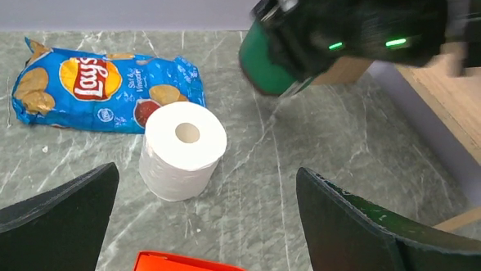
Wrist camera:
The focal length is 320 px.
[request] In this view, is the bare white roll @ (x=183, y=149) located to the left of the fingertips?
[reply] yes
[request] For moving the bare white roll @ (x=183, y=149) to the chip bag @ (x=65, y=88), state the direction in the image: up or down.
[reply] up
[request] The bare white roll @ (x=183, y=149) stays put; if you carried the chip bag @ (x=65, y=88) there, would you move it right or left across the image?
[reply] right
